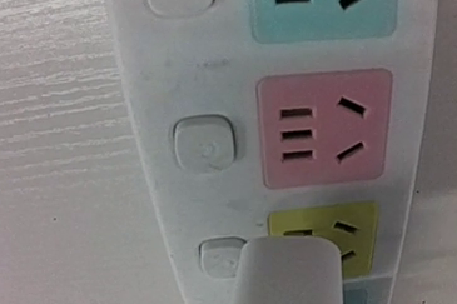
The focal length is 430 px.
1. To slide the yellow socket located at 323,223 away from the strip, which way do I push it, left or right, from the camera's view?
Right
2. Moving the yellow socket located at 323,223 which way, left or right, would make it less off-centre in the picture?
Left
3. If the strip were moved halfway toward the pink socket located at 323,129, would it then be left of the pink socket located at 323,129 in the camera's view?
Yes
